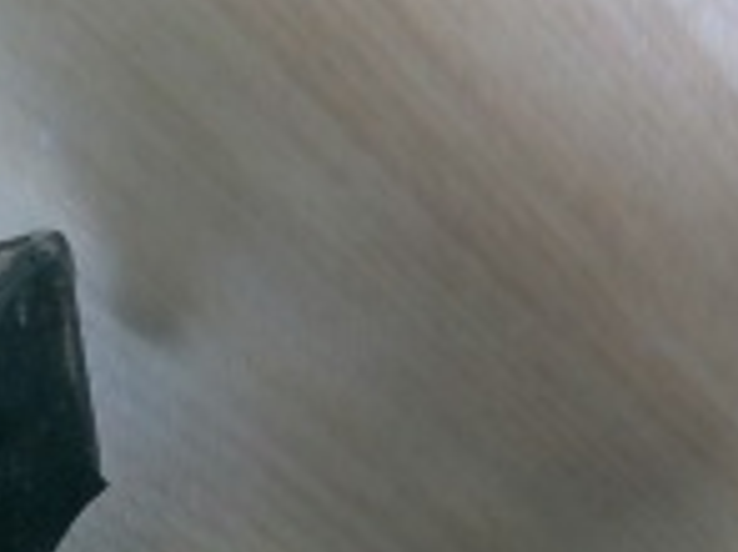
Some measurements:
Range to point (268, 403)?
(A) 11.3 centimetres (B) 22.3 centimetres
(A) 11.3 centimetres
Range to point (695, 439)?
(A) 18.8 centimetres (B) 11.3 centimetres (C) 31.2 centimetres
(B) 11.3 centimetres
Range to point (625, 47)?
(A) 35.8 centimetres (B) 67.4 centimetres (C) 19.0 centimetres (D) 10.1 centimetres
(D) 10.1 centimetres
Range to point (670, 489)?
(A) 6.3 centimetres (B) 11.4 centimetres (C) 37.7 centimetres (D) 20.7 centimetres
(B) 11.4 centimetres
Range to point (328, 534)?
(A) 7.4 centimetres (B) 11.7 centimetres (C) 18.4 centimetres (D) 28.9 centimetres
(B) 11.7 centimetres
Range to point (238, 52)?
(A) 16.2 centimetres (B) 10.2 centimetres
(B) 10.2 centimetres
